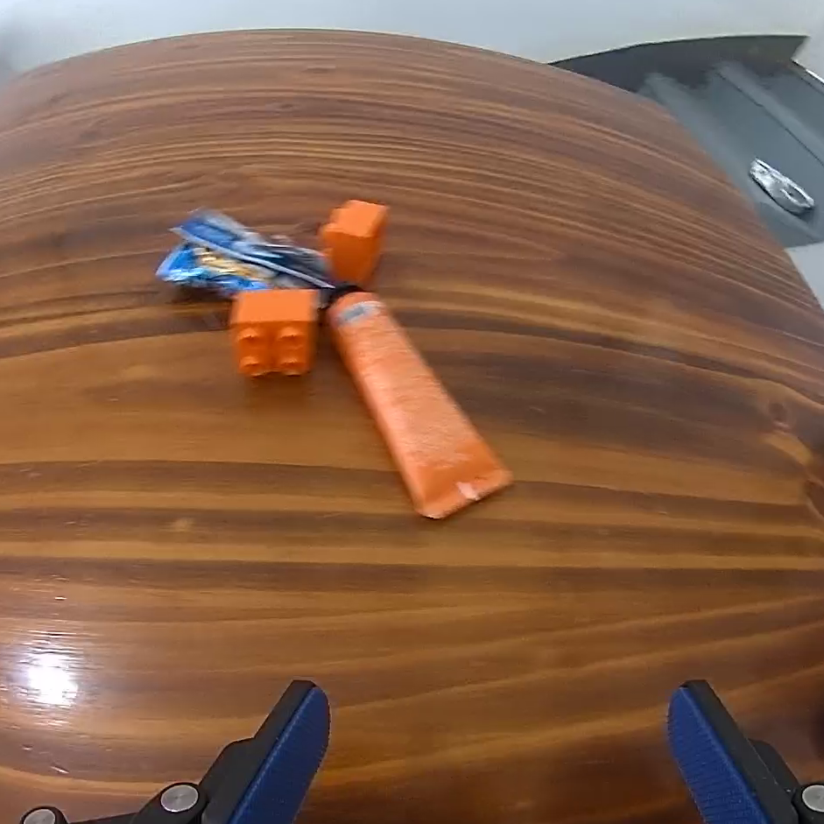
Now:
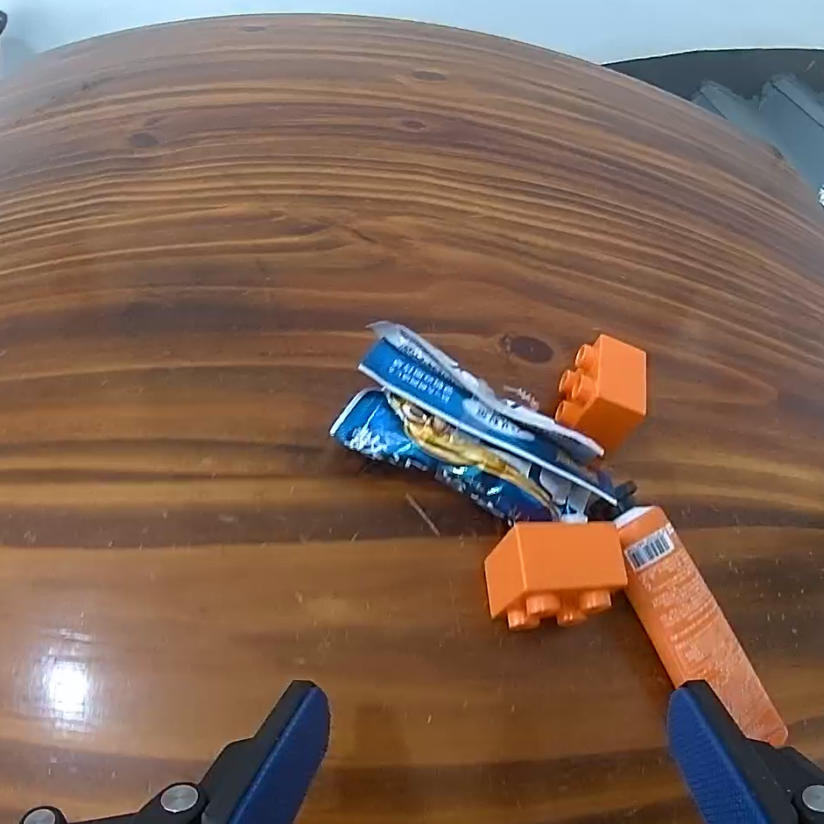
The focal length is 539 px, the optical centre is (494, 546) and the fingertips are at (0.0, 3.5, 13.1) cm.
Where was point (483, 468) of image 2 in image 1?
[240, 275]
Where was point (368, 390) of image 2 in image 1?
[180, 245]
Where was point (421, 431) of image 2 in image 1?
[206, 259]
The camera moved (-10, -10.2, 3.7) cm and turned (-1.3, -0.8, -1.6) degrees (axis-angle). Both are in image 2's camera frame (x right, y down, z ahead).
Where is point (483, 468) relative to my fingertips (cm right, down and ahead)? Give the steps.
In image 1: (240, 275)
Lens distortion: too large to triangulate
Estimated depth ~ 15.4 cm
Right of the camera = (x - centre x) * depth / focal length = (483 - 494) * 15.4 / 539 = -0.3 cm
Down from the camera = (y - centre y) * depth / focal length = (468 - 546) * 15.4 / 539 = -2.2 cm
From the fingertips = (right, down, depth) - fingertips = (-0.3, -2.2, 15.4) - (0.0, 3.5, 13.1) = (-0.3, -5.7, 2.3) cm
Between the fingers? no
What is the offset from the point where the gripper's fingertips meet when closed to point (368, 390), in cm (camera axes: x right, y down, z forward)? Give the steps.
In image 1: (180, 245)
Lens distortion: too large to triangulate
Estimated depth ~ 15.3 cm
Right of the camera ~ -3.8 cm
Down from the camera ~ -4.7 cm
From the fingertips = (right, down, depth) - fingertips = (-3.8, -4.7, 15.3) - (0.0, 3.5, 13.1) = (-3.8, -8.2, 2.2) cm
Between the fingers? no
